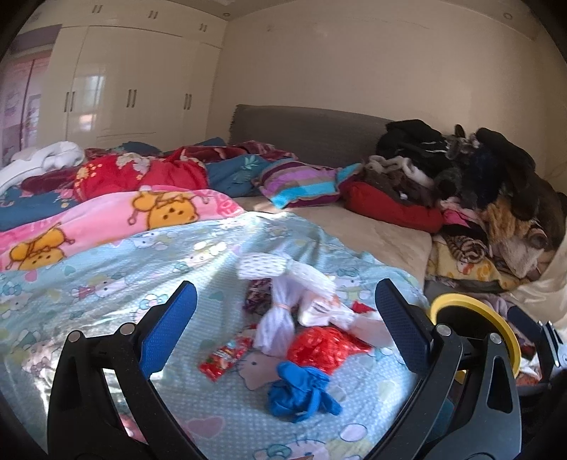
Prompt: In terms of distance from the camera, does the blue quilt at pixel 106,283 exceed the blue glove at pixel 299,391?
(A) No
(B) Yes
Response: B

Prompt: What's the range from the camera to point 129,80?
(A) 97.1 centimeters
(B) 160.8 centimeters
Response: B

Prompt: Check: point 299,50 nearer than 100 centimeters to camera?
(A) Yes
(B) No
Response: B

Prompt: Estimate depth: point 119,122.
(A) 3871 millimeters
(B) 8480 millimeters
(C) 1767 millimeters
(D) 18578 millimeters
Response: C

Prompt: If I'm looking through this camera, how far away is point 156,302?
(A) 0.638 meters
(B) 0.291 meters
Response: B

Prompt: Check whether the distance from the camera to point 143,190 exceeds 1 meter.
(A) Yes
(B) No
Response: B

